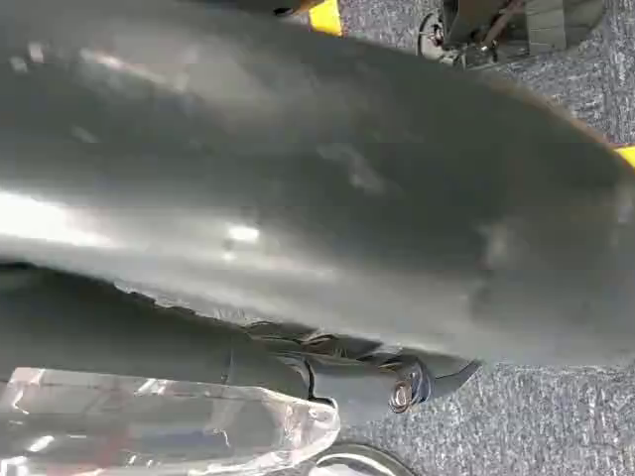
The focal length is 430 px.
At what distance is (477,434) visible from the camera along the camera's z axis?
2.355ft

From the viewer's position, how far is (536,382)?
63.6 cm

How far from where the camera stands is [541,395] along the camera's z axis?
0.634 meters

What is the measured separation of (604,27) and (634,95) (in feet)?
0.300

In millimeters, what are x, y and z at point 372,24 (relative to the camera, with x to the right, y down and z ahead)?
(89, -343, 682)

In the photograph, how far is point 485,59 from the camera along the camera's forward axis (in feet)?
1.872

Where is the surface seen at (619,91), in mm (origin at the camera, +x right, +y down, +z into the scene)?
(374, -182, 496)

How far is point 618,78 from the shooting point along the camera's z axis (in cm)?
49.3

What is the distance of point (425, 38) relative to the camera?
616mm

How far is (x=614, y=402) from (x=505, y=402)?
6.27 inches

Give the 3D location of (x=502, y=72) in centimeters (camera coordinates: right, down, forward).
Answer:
(25.7, -23.0, 57.5)

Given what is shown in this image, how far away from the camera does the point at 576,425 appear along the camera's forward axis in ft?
2.000

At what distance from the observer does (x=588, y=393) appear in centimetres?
58.9

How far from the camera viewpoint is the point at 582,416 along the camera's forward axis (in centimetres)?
60.1
